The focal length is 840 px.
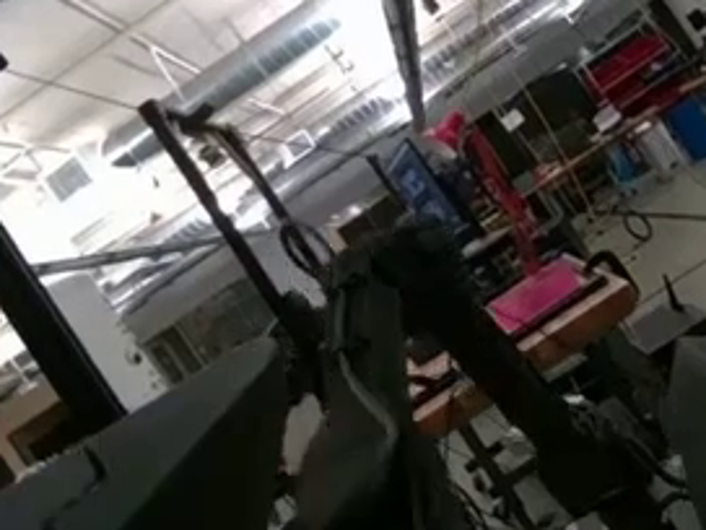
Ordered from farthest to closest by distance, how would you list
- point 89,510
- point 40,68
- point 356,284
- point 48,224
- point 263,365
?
point 48,224, point 40,68, point 356,284, point 263,365, point 89,510

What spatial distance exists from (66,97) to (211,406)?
4.889 m

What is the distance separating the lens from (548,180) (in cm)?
550.7

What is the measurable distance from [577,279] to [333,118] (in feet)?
11.291

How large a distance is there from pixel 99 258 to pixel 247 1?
176.6cm

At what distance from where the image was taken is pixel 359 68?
17.489 feet

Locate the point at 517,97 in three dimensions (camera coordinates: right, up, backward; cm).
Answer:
(109.6, 111.2, -549.8)

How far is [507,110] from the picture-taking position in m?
5.523

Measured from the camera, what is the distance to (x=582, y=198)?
558.3cm

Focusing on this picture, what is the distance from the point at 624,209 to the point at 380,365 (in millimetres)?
5474

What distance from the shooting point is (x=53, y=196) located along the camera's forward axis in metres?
5.137

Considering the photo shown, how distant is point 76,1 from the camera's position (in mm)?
3904

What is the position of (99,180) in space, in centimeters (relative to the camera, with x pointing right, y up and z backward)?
(-152.4, 51.6, -519.8)

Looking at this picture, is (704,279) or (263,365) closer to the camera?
(263,365)

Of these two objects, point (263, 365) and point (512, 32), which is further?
point (512, 32)

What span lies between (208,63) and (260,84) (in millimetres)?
337

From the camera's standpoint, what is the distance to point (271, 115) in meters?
5.418

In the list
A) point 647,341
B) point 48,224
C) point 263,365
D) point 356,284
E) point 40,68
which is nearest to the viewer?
point 263,365

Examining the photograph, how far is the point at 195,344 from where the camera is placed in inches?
215.96

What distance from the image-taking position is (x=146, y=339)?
5499 mm

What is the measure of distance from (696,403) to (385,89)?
5.424m

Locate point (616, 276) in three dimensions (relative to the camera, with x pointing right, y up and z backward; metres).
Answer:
(0.673, -0.029, -2.115)

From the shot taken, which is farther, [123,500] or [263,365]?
[263,365]
